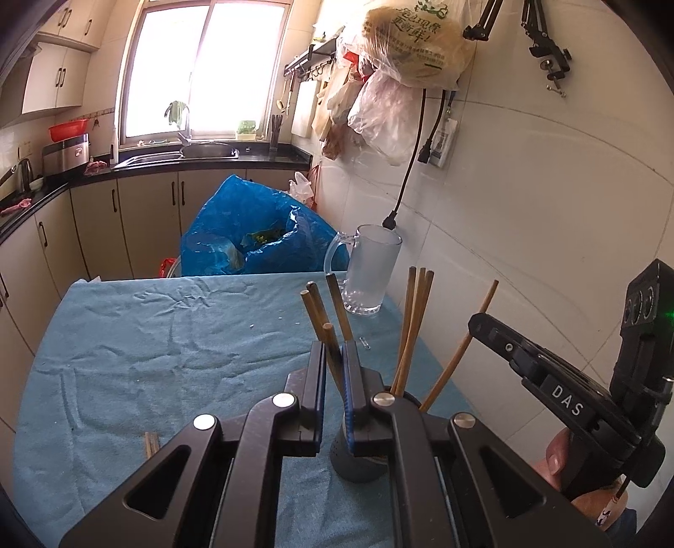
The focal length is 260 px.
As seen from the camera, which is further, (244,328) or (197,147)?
(197,147)

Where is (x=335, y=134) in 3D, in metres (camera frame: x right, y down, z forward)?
(0.002, -0.549, 0.852)

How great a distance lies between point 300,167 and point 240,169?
1.053 ft

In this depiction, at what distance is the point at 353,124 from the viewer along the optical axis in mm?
561

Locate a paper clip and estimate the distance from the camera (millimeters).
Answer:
[365,342], 413 millimeters

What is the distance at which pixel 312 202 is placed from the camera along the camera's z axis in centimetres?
121.0

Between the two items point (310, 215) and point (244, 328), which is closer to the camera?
point (244, 328)

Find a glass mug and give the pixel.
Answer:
(371, 274)

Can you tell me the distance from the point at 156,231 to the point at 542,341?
5.263ft

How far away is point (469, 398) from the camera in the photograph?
1.492ft

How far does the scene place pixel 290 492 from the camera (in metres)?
0.203

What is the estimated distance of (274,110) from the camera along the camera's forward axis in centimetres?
143.6

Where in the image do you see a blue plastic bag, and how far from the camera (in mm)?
(253, 236), 746 mm

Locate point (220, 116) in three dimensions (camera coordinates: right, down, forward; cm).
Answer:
(-80.4, -116.8, 141.3)

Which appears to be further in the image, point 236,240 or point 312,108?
point 312,108

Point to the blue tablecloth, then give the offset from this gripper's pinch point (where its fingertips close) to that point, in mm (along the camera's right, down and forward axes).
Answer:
[169, 337], offset (-252, 50, 200)

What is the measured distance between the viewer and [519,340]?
0.129 meters

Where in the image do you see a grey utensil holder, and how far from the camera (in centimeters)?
[358,464], 19.1 centimeters

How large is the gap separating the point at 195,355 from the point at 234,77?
1.864 metres

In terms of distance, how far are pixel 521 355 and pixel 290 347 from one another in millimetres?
317

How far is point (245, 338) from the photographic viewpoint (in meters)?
0.372

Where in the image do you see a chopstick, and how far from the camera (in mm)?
(331, 346), 121 mm

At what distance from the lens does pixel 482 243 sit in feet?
1.410
